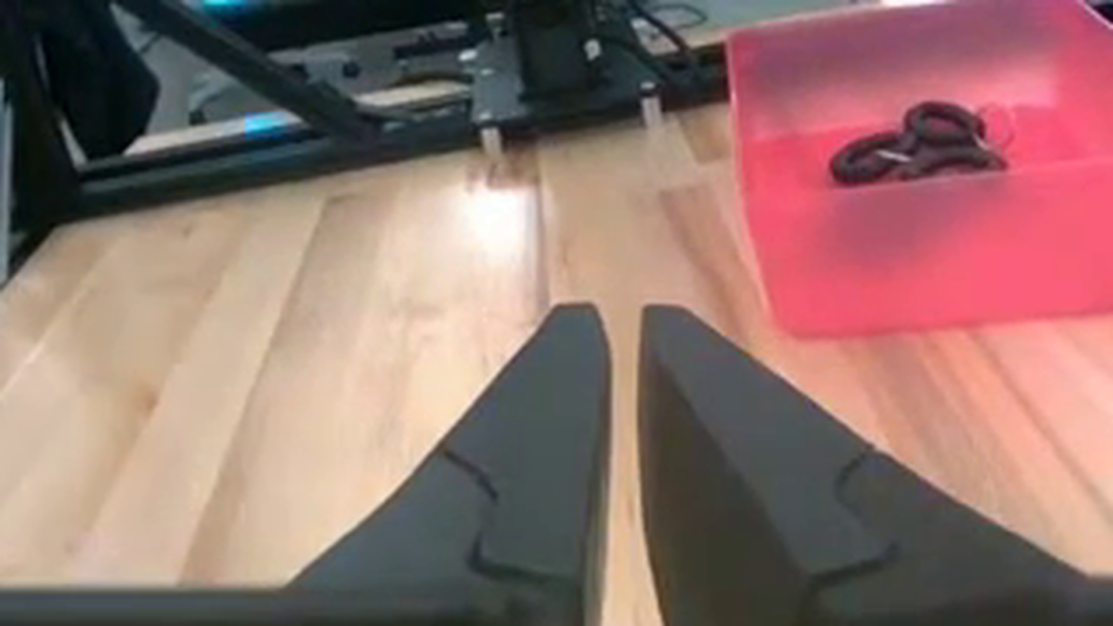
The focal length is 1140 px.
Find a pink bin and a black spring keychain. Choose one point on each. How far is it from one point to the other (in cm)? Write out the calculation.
Pink bin: pixel (1079, 236), depth ≈ 42.8 cm
Black spring keychain: pixel (932, 148), depth ≈ 61.1 cm
Difference in the image plane ≈ 3.7 cm
Depth difference = 61.1 - 42.8 = 18.3 cm
Straight-line distance = sqrt(difference in the image plane^2 + depth difference^2) = sqrt(3.7^2 + 18.3^2) = 18.7 cm
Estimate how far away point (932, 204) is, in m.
0.430
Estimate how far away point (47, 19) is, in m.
0.769
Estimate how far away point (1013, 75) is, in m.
0.654
